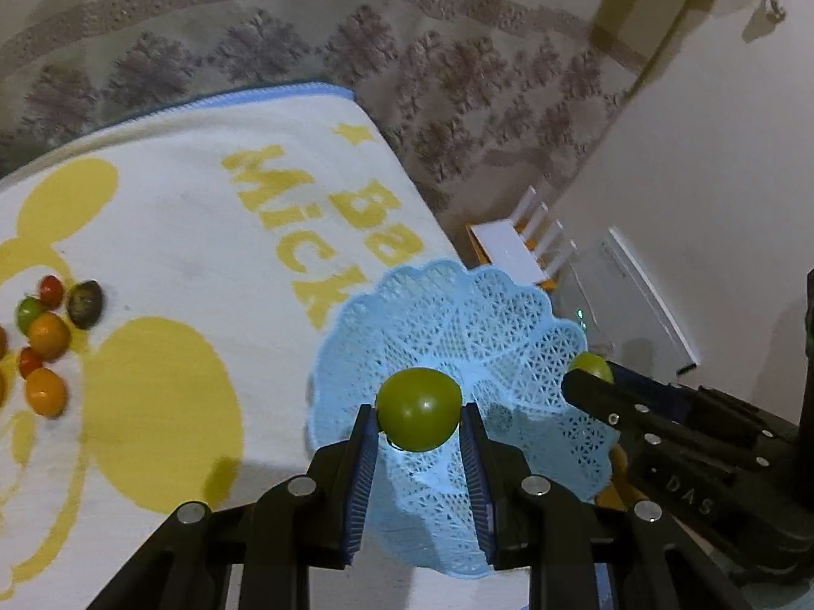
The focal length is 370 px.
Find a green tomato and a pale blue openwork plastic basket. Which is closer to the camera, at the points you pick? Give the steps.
Green tomato: at (420, 402), depth ~ 12.0 cm
Pale blue openwork plastic basket: at (474, 326), depth ~ 29.6 cm
Comparison: 12.0 < 29.6
Closer: green tomato
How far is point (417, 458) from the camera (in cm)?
24.8
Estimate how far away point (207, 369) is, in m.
0.241
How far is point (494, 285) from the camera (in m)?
0.285
